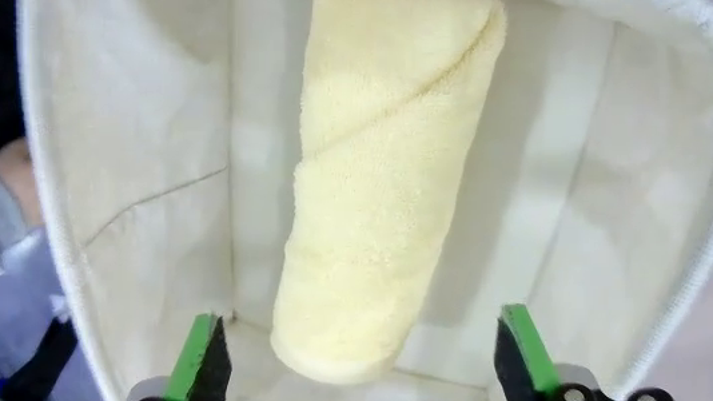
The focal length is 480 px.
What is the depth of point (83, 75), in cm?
15.6
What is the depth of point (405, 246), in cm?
21.3
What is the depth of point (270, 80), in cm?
25.4
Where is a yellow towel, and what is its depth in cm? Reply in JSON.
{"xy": [382, 151], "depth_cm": 19.1}
